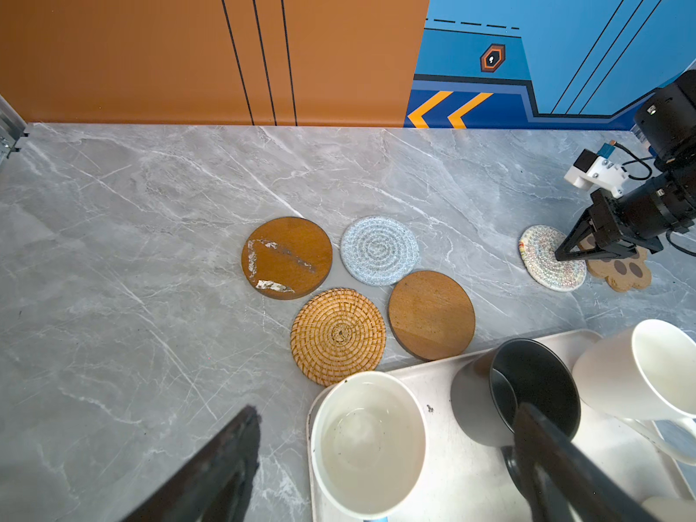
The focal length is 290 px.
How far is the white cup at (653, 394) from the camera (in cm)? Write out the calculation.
True size: about 10.6 cm
Opposite edges: (633, 428), (689, 337)
Size in the image = sqrt((689 - 633)^2 + (428 - 337)^2) = 107 px
Distance = focal length * true size / size in the image = 290 * 10.6 / 107 = 28.7 cm
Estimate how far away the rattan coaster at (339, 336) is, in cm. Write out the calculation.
True size: about 10.6 cm
Opposite edges: (292, 351), (381, 318)
Size in the image = sqrt((381 - 292)^2 + (351 - 318)^2) = 95 px
Distance = focal length * true size / size in the image = 290 * 10.6 / 95 = 32.4 cm
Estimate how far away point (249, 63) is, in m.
0.438
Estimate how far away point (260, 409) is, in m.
0.293
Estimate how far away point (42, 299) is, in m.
0.311
